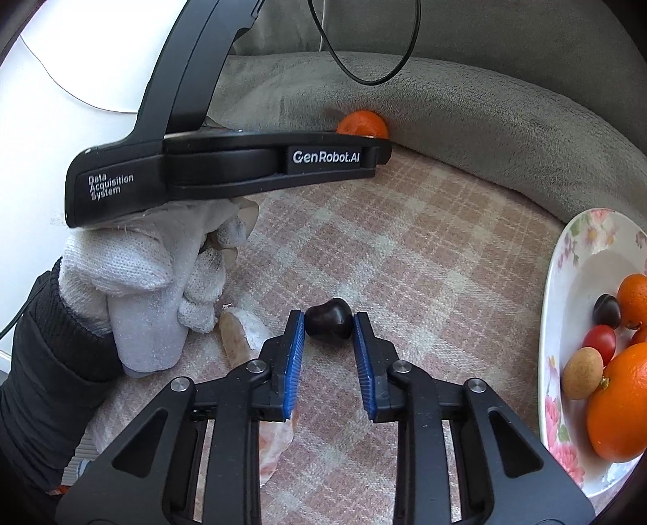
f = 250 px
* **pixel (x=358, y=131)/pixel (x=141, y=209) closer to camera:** Pixel (x=141, y=209)
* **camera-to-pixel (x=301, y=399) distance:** 12.0 centimeters
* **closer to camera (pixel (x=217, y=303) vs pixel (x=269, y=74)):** Pixel (x=217, y=303)
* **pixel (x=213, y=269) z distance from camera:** 12.1 centimeters
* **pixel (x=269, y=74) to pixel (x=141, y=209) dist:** 24.1 centimeters
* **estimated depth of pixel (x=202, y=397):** 6.6 centimeters
